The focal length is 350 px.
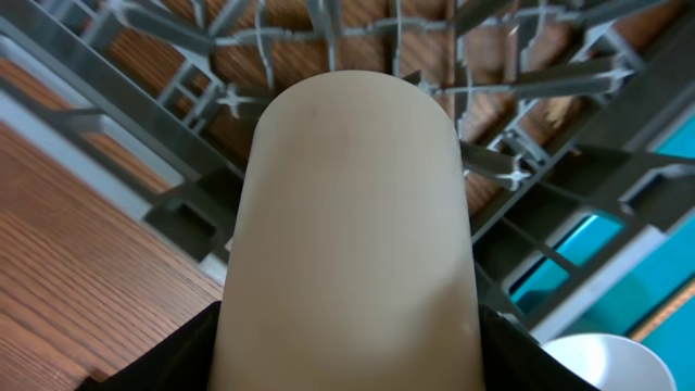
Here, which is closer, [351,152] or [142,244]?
[351,152]

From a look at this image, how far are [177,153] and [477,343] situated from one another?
0.171 meters

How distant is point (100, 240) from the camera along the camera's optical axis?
0.254 meters

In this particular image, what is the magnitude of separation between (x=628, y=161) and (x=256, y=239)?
0.182m

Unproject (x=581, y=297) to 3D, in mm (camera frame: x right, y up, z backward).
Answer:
(96, -42, -145)

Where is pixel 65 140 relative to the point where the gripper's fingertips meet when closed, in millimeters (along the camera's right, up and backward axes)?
(-108, 55, -38)

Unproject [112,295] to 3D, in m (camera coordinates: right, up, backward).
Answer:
(-0.179, -0.075, -0.264)

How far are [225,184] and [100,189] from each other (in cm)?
6.7

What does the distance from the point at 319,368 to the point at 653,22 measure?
0.267 meters

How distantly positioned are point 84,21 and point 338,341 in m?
0.242

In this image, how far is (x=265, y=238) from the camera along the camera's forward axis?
7.6 cm

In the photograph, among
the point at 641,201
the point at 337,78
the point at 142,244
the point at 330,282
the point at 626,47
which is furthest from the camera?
the point at 142,244

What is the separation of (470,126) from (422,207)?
16.2cm

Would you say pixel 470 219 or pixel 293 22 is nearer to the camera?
pixel 293 22

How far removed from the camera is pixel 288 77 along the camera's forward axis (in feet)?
0.711

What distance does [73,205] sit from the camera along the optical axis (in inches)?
9.73

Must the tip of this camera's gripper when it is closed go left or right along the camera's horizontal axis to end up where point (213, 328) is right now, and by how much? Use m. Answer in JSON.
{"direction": "left", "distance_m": 0.030}

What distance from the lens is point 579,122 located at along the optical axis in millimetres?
217

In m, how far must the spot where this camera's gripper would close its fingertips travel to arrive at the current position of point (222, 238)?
0.085

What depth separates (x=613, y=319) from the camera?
0.260 m

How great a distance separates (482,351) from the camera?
0.080 meters

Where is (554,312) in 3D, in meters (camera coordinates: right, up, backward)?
(0.087, -0.049, -0.148)

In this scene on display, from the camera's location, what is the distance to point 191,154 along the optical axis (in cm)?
19.6

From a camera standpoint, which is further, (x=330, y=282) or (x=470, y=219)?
(x=470, y=219)

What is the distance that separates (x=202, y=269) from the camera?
144mm

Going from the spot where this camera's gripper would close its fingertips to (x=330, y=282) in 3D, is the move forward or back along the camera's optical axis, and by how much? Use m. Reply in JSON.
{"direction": "back", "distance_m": 0.028}

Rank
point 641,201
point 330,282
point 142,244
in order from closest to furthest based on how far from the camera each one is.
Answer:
point 330,282, point 641,201, point 142,244
